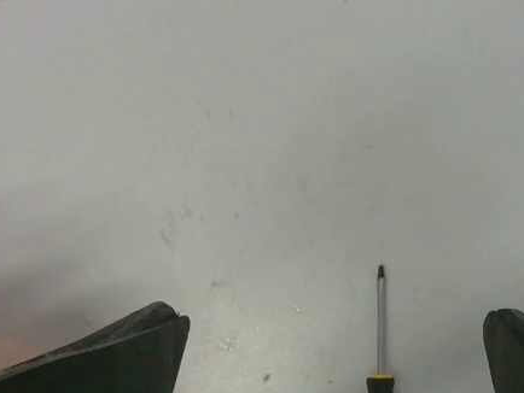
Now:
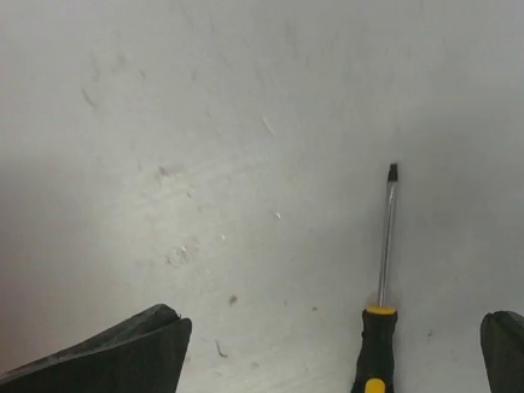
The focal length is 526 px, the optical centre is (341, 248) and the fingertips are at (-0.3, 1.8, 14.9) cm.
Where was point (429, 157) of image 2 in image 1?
[407, 264]
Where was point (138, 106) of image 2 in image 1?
[198, 240]
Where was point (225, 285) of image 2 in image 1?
[260, 366]
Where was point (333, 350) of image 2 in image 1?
out of view
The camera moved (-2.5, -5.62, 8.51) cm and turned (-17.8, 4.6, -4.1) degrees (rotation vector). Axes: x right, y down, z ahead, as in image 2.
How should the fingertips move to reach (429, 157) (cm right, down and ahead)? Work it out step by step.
Match in image 1: (407, 264)
Lens distortion: small
Corrected for the turn = (407, 264) rotated by (17.8, -4.6, 4.1) degrees = (371, 101)
Disparity in x = 371 - 429 = -58 px
Pixels from centre = 371 - 341 = 30 px
Depth = (focal length * move right - pixels from centre * move ahead) / disparity = (526 * (-2.5) - 30 * 8.51) / (-58) = (-1315 - 255.3) / (-58) = -1570.3 / (-58) = 27.1 cm
Right of the camera = (x - centre x) * depth / focal length = (429 - 341) * 27.1 / 526 = 4.5 cm
Down from the camera = (y - centre y) * depth / focal length = (157 - 248) * 27.1 / 526 = -4.7 cm
Offset = (right, down, depth) - fingertips = (4.5, -4.7, 27.1) - (-0.3, 1.8, 14.9) = (4.8, -6.5, 12.2) cm
Between the fingers? no
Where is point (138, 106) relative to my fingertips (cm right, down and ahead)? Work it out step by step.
Match in image 1: (198, 240)
Lens distortion: small
Corrected for the turn = (198, 240) rotated by (17.8, -4.6, 4.1) degrees = (148, 55)
Disparity in y = 55 - 106 = -51 px
Pixels from centre = 55 - 248 = -193 px
Depth = (focal length * move down - pixels from centre * move ahead) / disparity = (526 * (-5.62) - (-193) * 8.51) / (-51) = (-2956.12 - (-1642.43)) / (-51) = -1313.69 / (-51) = 25.8 cm
Right of the camera = (x - centre x) * depth / focal length = (138 - 341) * 25.8 / 526 = -10.0 cm
Down from the camera = (y - centre y) * depth / focal length = (106 - 248) * 25.8 / 526 = -7.0 cm
Offset = (right, down, depth) - fingertips = (-10.0, -7.0, 25.8) - (-0.3, 1.8, 14.9) = (-9.7, -8.8, 10.9) cm
Between the fingers? no
